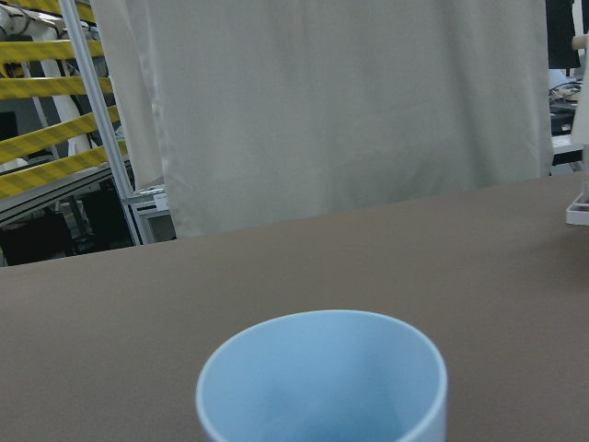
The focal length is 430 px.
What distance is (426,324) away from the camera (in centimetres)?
31.5

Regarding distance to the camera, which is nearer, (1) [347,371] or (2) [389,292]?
(1) [347,371]

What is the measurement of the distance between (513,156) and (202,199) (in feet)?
2.74

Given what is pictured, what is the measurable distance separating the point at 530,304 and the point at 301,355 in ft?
0.69

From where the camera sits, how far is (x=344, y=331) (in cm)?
19.0

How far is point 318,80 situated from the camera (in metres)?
1.11

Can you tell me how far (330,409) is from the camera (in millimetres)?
194

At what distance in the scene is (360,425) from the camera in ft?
0.63

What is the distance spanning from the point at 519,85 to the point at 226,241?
0.86 meters

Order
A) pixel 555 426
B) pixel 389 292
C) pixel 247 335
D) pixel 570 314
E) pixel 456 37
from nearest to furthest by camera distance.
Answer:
pixel 247 335 < pixel 555 426 < pixel 570 314 < pixel 389 292 < pixel 456 37

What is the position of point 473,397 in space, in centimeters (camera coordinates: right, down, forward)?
(10.0, 9.7, 23.9)

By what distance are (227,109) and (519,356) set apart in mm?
1020

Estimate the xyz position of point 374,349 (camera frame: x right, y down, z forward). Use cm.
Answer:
(3.4, 5.4, 18.5)

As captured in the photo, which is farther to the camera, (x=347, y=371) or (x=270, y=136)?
(x=270, y=136)

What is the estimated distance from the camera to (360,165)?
116.3 centimetres

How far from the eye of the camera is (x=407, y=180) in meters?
1.16

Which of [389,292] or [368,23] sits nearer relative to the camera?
[389,292]

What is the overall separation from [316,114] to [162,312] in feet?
2.72

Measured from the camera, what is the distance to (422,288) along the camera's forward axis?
366mm

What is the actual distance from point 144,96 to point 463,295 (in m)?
1.28

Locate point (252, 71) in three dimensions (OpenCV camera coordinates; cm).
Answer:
(-11.1, -39.8, 112.0)

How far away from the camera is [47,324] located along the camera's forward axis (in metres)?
0.45

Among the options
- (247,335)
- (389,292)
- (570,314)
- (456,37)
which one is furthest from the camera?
(456,37)
